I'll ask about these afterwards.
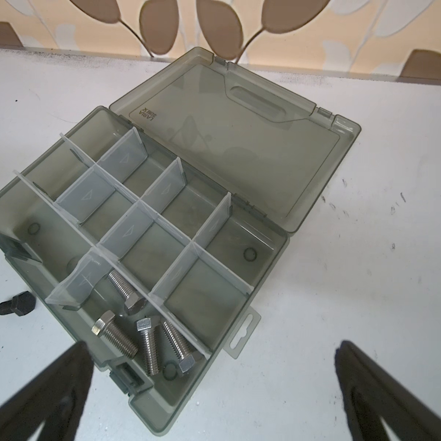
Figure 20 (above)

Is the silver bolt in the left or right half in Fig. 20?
Left.
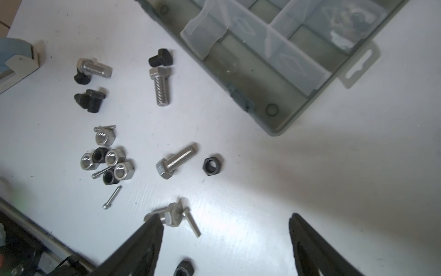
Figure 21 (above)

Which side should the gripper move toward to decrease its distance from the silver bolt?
Left.
